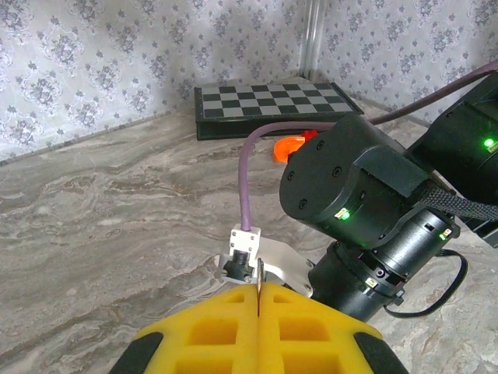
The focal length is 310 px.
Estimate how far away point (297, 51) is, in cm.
93.6
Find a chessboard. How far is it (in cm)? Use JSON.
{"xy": [229, 112], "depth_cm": 63.3}
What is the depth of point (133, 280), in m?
0.370
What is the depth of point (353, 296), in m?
0.204
